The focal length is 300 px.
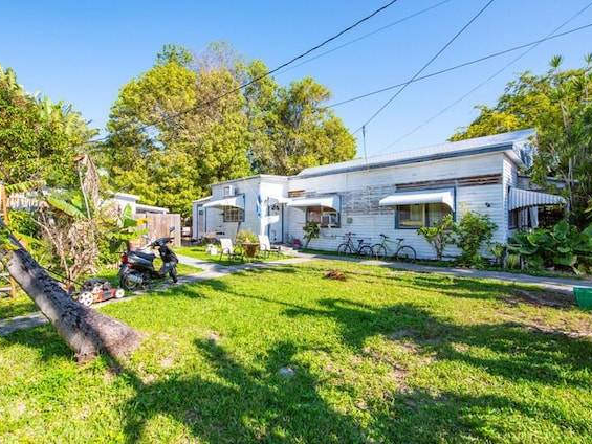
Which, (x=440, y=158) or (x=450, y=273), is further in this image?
(x=440, y=158)

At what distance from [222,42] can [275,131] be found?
1013 cm

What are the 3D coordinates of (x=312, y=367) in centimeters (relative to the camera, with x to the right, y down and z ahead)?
(20, 175, 369)

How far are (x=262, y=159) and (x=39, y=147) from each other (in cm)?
2071

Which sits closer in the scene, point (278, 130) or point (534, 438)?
point (534, 438)

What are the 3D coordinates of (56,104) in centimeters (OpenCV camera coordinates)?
(-1195, -587, 1473)

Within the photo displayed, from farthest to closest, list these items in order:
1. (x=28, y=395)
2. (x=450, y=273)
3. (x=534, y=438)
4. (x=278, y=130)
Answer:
(x=278, y=130) → (x=450, y=273) → (x=28, y=395) → (x=534, y=438)

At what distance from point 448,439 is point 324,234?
14.0 meters

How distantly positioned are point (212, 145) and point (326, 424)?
23.4 metres

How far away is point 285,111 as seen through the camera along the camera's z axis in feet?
105

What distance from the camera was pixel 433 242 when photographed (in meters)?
12.3

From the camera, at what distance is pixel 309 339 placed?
451 cm

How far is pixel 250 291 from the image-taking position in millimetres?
7447

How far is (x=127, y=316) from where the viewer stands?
538cm

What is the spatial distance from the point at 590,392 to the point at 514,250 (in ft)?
28.8

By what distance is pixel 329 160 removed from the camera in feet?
104

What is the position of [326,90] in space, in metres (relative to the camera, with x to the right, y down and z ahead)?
(3.12, -13.72, 31.82)

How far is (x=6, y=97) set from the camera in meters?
11.4

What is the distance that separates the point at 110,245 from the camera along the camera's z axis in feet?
34.0

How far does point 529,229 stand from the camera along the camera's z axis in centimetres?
1334

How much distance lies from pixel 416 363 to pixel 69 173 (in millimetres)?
12790

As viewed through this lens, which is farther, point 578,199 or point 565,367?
point 578,199

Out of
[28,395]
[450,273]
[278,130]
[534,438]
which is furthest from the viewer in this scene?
[278,130]
